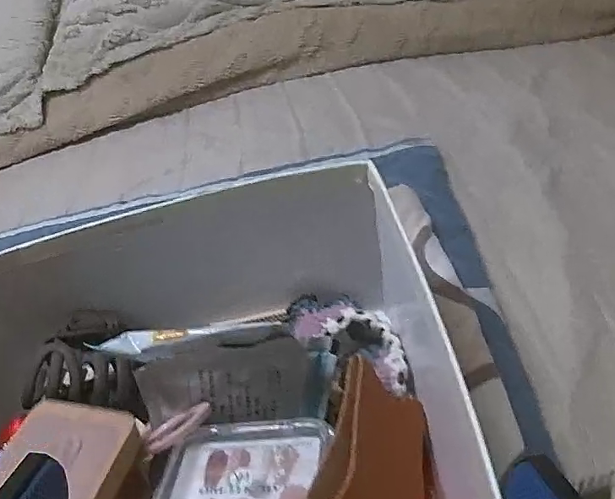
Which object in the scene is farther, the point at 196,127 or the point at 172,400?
the point at 196,127

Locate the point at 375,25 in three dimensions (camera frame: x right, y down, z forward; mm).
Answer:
(91, -299, 645)

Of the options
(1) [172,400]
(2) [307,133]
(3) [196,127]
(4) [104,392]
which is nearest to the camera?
(1) [172,400]

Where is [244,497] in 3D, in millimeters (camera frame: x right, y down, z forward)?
(-25, 99, 191)

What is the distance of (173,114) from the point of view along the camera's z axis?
0.665 m

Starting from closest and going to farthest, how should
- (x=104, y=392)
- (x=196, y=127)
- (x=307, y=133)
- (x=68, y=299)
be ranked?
1. (x=104, y=392)
2. (x=68, y=299)
3. (x=307, y=133)
4. (x=196, y=127)

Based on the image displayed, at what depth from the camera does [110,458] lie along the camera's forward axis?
0.203 m

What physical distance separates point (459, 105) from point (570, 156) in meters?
0.143

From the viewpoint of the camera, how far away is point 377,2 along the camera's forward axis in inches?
25.42

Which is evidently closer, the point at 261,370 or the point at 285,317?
the point at 261,370

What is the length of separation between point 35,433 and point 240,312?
146mm

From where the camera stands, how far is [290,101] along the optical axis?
2.032 feet

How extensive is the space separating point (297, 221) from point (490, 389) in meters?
0.140

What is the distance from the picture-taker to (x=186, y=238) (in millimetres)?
283

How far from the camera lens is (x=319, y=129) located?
553 millimetres

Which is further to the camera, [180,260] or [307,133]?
[307,133]

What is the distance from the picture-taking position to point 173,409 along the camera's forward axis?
9.65 inches

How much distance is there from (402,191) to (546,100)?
0.848 ft

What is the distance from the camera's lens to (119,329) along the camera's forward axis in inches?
11.42

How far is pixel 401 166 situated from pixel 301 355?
0.257 metres

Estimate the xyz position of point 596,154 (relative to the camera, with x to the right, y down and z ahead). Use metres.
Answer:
(0.282, -0.100, 0.449)

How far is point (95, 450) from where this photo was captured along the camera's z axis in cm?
20.7

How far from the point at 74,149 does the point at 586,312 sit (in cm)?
63.1
